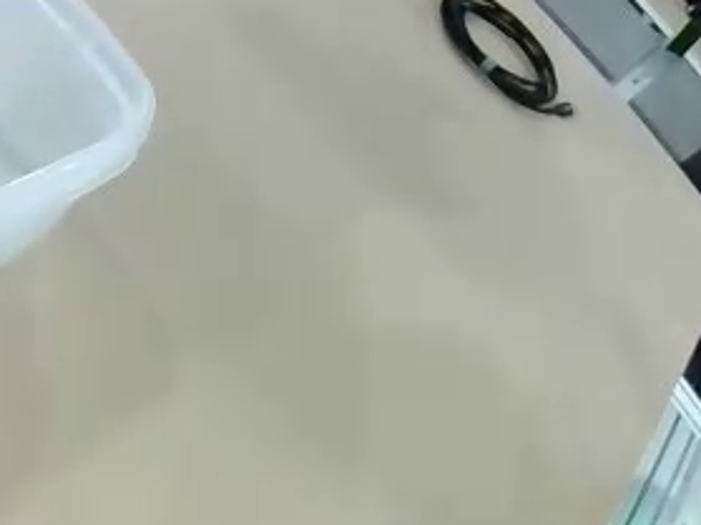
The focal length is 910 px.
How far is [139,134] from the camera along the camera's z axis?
406mm

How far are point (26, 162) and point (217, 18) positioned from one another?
10.51 inches

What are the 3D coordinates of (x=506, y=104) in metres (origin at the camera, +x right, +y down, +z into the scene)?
(0.154, -0.157, 0.881)

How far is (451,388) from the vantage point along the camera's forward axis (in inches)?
24.04

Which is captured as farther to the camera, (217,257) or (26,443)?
(217,257)

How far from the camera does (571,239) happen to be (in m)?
0.814

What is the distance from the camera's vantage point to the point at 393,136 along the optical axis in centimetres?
73.3

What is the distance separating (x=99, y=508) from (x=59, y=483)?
23 mm

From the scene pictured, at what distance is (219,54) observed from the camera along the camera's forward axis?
66.5cm

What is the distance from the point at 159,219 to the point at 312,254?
11.0 centimetres

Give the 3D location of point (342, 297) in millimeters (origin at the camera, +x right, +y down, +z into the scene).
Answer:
(-5, 23, 594)

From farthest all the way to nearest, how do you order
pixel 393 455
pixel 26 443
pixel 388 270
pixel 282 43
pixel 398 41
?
pixel 398 41, pixel 282 43, pixel 388 270, pixel 393 455, pixel 26 443

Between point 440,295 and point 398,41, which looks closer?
point 440,295

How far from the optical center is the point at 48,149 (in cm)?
45.7

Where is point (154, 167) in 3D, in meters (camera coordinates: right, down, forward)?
(-0.121, -0.062, 0.562)

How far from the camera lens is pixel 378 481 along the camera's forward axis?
527 millimetres

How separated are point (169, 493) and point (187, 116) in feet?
0.892

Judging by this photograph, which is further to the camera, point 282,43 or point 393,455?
point 282,43

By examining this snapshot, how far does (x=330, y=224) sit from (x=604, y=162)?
1.428ft

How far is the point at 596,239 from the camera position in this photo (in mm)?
843

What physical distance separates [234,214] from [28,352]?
182 millimetres

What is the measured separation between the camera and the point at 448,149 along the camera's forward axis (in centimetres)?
77.1

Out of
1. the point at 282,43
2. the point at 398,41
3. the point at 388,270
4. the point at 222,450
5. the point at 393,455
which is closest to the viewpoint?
the point at 222,450
